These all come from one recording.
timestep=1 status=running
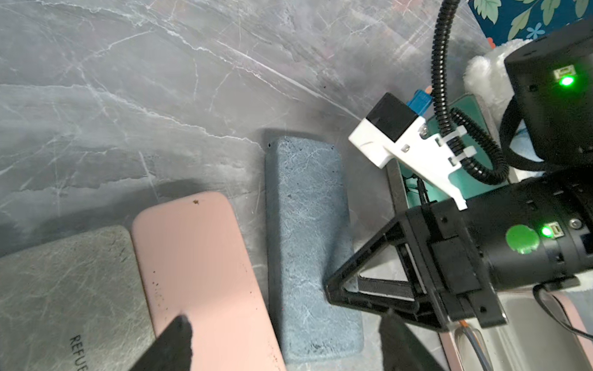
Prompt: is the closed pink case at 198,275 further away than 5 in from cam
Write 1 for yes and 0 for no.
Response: 1

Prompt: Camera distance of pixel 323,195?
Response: 9.9 in.

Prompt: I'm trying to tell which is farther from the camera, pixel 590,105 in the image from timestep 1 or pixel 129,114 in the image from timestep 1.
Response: Pixel 129,114 in the image from timestep 1.

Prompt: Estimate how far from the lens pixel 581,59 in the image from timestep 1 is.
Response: 4.8 in.

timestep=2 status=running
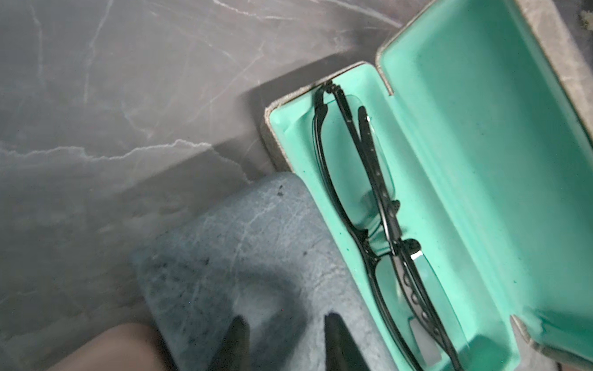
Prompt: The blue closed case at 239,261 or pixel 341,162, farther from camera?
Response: Pixel 341,162.

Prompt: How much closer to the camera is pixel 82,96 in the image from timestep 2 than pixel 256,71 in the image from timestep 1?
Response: 7.2 in.

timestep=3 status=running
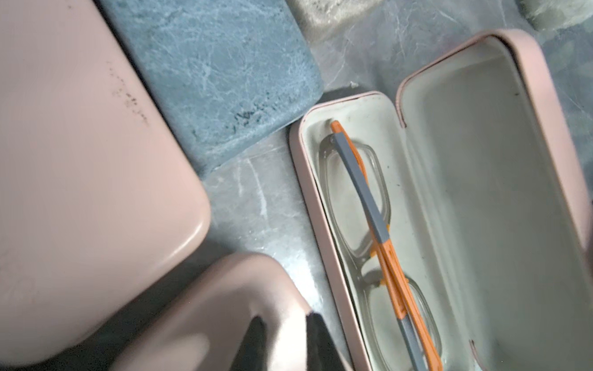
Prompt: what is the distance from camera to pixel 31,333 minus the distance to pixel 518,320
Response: -3.0 in.

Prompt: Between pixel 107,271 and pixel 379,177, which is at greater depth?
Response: Pixel 379,177.

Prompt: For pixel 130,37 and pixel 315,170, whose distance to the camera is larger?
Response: Pixel 315,170.

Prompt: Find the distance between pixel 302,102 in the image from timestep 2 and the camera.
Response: 5.2 in.

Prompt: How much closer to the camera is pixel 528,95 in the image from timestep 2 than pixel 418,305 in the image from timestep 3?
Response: 3.1 in.

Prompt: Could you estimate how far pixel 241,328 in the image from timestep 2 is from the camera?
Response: 3.5 in.

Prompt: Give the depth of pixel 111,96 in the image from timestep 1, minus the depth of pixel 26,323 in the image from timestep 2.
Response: 4.9 in.

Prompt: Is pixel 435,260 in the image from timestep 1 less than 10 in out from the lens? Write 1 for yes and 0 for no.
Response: 1

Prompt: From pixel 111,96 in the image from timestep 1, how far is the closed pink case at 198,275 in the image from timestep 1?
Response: 6.1 in.

